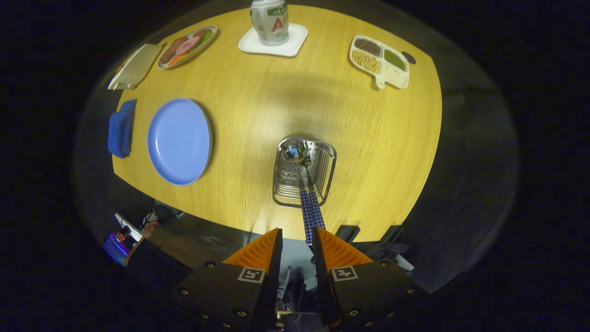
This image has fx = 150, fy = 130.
**Please tell me the depth of pixel 366,216 as seen from the camera. No need to be exact.**
35 cm

**Quick check: how far is pixel 188,110 from the plate at 179,140? No need to be exact.**
8 cm

**In this picture, how far from the camera is the plate at 179,140? No need to be exact.**
25 cm

**Range to pixel 292,91? No need to be exact.**
24 cm

**Let me know the depth of pixel 366,168. No need to be exact.**
30 cm

